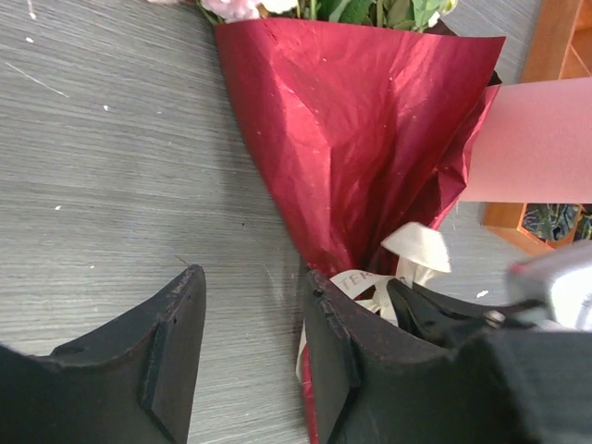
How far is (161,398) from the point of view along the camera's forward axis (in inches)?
3.02

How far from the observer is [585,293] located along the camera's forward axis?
13.5 cm

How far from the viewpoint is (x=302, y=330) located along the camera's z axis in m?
0.383

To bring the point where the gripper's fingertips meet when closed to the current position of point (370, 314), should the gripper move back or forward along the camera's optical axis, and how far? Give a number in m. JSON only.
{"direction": "back", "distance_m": 0.053}

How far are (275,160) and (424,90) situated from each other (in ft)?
0.461

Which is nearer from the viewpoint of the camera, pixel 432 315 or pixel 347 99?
pixel 432 315

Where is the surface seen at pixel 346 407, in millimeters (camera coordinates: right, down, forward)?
(9, 34, 73)

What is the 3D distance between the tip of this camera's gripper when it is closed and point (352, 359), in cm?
8.4

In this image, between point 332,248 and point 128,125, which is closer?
point 128,125

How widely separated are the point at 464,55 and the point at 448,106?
39mm

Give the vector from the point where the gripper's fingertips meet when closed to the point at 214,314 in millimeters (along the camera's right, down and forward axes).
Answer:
(-51, 56, 173)

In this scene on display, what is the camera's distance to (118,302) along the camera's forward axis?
0.895 feet

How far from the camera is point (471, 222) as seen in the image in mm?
547

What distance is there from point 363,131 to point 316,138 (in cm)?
5.4

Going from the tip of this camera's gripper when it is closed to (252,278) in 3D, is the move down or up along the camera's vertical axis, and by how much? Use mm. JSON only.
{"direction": "down", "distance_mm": 30}

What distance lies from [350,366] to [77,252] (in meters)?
0.239

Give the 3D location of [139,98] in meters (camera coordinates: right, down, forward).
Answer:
(-0.109, -0.085, 0.267)

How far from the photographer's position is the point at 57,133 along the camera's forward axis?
238mm

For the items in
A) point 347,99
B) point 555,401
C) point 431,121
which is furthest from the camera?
point 431,121

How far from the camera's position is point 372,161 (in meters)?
0.347

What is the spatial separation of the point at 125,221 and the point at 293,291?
168 mm

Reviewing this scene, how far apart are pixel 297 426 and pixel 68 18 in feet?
1.288

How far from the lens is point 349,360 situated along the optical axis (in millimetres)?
70

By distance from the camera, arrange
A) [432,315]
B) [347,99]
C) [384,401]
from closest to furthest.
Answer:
[384,401], [432,315], [347,99]

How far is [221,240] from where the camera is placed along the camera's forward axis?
0.319 meters

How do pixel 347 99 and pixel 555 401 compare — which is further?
pixel 347 99

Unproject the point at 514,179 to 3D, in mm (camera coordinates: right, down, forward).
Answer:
(202, -39, 390)
